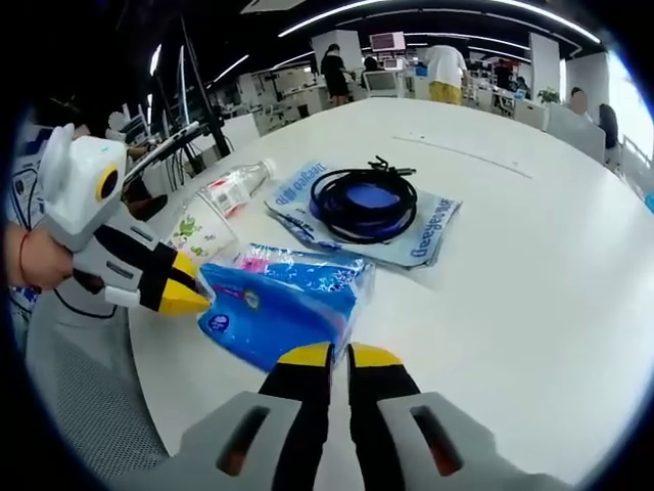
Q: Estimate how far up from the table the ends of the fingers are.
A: 1.7 cm
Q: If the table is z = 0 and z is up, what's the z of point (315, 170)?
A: 2.1 cm
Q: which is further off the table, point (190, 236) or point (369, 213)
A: point (190, 236)
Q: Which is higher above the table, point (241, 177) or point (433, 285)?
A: point (241, 177)
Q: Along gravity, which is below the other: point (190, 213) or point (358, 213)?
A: point (358, 213)
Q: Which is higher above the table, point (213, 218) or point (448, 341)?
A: point (213, 218)
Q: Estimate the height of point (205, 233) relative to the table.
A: 4.0 cm
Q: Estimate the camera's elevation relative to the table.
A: 14.8 cm
